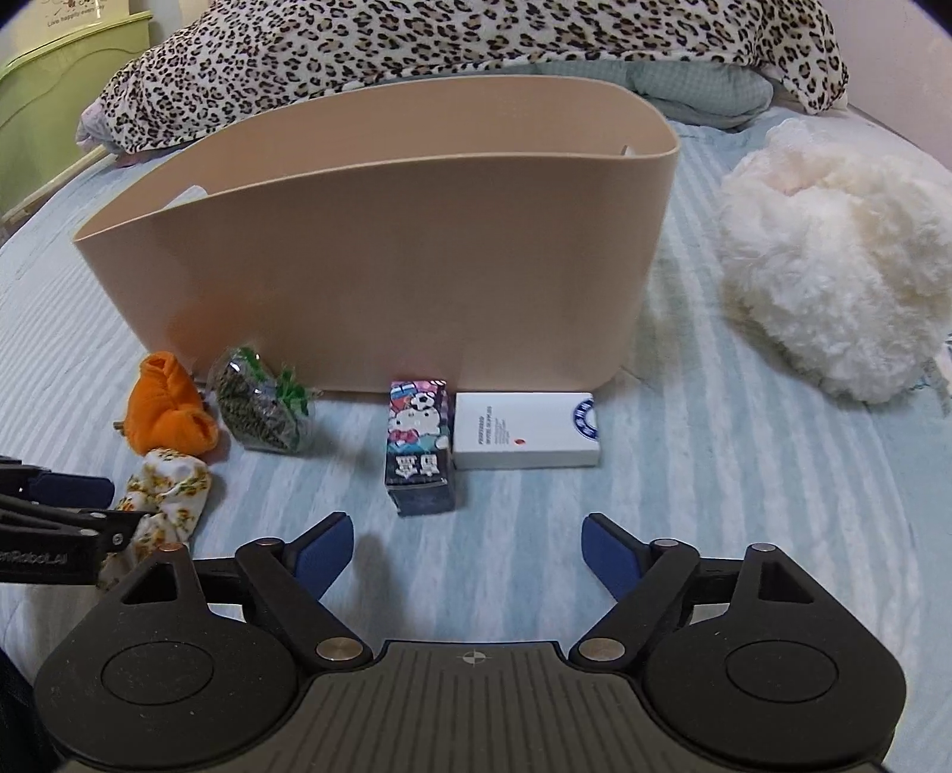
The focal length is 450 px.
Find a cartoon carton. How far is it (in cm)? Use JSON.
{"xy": [419, 451], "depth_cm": 16.4}
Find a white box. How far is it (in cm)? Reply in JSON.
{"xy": [524, 430], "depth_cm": 17.8}
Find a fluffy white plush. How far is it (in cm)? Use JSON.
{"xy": [833, 279], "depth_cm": 15.8}
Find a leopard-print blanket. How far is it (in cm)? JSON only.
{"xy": [447, 42], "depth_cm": 47.2}
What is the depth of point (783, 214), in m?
0.165
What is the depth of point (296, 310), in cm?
16.0
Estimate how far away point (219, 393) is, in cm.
17.2
